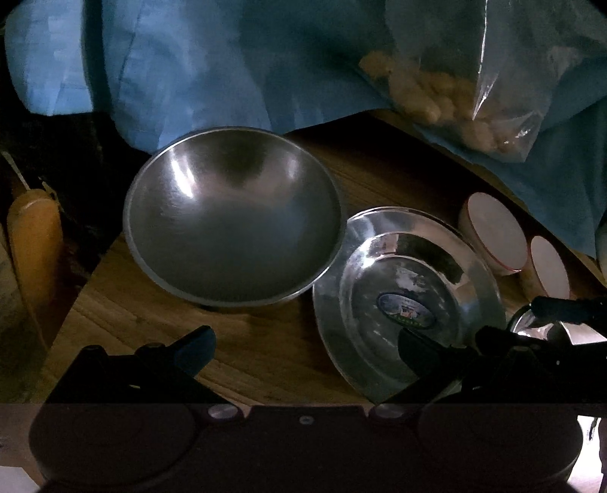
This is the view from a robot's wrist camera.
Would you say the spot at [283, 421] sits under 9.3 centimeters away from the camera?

yes

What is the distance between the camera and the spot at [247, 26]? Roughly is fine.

about 16 centimeters

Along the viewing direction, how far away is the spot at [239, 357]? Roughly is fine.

about 16 centimeters

